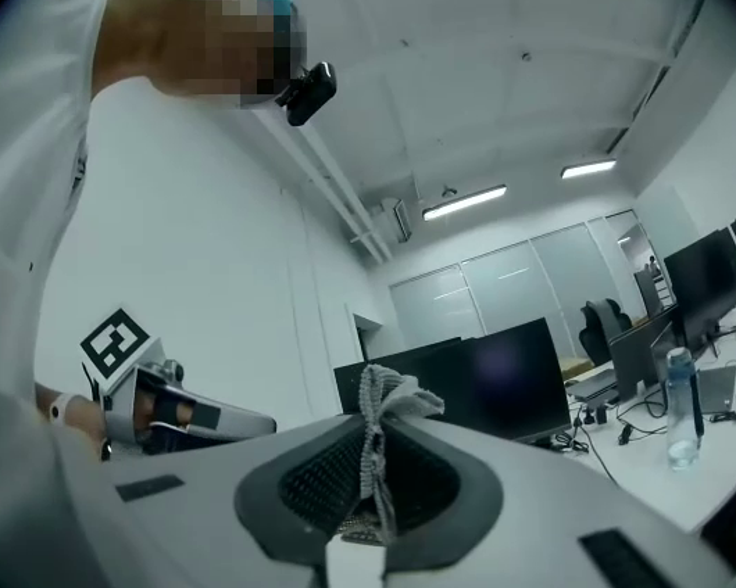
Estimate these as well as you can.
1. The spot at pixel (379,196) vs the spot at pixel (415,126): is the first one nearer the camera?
no
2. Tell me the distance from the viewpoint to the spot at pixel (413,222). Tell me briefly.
Close to 11.8 ft.
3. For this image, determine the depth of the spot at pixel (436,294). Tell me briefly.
Approximately 10.3 ft.
